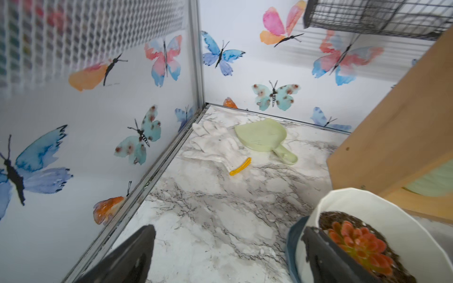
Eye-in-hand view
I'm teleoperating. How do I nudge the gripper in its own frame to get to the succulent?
Right: 15.6 cm, down: 9.6 cm, forward: 5.6 cm
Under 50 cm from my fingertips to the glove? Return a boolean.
True
